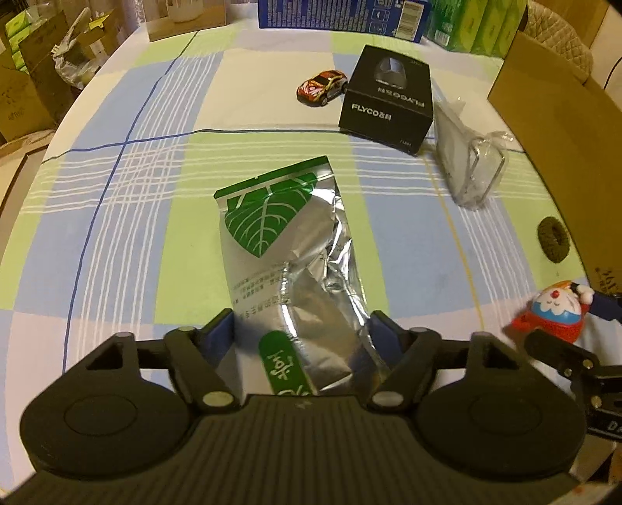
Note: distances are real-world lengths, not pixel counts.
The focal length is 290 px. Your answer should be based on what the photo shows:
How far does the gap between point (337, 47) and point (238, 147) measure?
248 mm

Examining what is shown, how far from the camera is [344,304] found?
0.447 ft

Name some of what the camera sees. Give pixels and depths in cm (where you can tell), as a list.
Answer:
- figurine (556,311)
- toy car (323,87): 26.0 cm
- checked tablecloth (156,201): 20.4 cm
- silver foil pouch (296,271): 13.5 cm

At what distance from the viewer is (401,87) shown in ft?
0.742

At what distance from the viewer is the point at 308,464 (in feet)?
0.138

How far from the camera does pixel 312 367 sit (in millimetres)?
122

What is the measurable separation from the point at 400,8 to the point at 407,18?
0.024 meters

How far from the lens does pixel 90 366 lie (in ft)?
0.204

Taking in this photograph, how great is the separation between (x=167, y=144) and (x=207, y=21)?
0.305 m

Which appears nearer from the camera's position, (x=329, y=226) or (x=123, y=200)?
(x=329, y=226)

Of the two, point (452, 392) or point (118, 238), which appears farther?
point (118, 238)

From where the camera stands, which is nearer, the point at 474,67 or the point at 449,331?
the point at 449,331

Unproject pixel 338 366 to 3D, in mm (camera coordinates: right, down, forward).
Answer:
(16, 55, 124)

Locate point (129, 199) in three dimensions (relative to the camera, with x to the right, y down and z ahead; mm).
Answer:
(-142, -38, 203)

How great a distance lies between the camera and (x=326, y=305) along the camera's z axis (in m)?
0.134

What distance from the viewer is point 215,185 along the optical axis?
214 mm

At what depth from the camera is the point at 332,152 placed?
0.240 metres

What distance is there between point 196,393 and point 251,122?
245 mm
